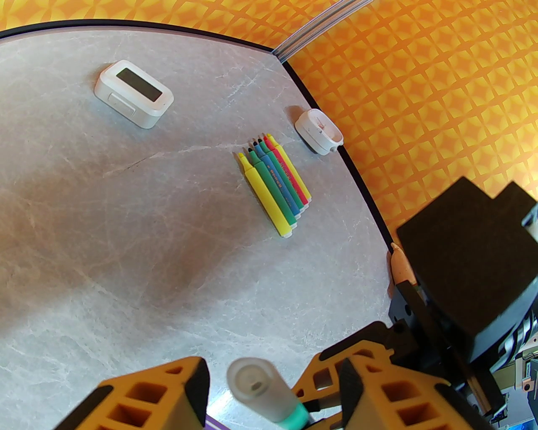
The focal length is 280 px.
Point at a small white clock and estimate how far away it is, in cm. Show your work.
Position in the image: (319, 131)
Opposite edges: (301, 113), (336, 151)
Size in the image = sqrt((336 - 301)**2 + (151 - 113)**2) = 52 px
Real size ~ 9.5 cm
Distance = focal length * real size / size in the image = 280 * 9.5 / 52 = 51.2 cm
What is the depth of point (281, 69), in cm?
59.4
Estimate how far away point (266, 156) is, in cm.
37.9
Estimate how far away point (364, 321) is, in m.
0.44
